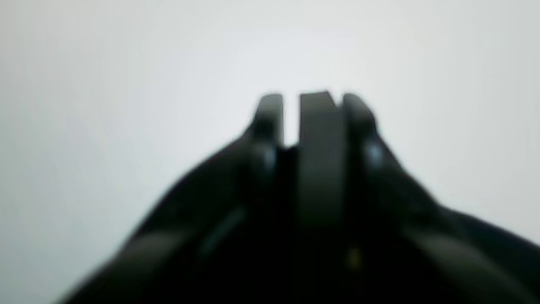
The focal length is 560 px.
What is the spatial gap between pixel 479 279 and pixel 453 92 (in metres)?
0.167

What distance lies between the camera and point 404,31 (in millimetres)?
236

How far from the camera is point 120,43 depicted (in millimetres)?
217

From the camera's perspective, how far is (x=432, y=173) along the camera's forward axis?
0.212m

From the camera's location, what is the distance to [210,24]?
0.225 meters

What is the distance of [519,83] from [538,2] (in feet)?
0.153

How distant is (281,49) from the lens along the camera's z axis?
225 mm

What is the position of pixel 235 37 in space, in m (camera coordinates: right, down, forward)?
(-0.013, -0.045, 0.224)

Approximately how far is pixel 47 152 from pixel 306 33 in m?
0.108

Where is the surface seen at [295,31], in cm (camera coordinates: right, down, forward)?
(1.1, -4.9, 22.9)

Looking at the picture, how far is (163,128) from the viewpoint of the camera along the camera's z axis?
0.206 m

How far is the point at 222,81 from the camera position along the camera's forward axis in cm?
21.6

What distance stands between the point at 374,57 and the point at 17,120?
13.6 cm

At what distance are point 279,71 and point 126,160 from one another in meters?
0.067

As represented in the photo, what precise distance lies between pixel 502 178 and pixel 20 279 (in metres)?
0.175

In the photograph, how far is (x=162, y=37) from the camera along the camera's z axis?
0.220 metres

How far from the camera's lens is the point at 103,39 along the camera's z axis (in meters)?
0.216

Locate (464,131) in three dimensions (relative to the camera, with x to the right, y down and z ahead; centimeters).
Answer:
(7.8, -0.8, 22.1)
